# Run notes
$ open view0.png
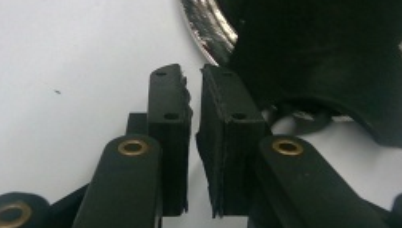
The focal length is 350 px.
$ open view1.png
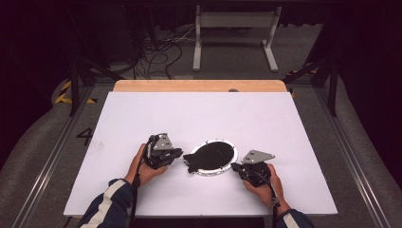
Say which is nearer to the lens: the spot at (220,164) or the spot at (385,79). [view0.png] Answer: The spot at (220,164).
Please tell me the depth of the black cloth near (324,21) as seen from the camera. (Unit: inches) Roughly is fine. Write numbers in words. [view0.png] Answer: Six inches.
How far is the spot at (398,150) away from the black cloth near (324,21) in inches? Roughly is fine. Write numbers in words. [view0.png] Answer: Two inches.
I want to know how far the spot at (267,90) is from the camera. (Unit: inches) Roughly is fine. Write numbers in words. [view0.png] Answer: Five inches.
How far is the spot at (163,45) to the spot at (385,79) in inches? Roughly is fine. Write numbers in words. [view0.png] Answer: Four inches.
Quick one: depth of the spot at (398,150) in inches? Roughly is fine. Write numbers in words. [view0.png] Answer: Five inches.
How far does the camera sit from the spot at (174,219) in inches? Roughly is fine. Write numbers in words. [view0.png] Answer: Five inches.
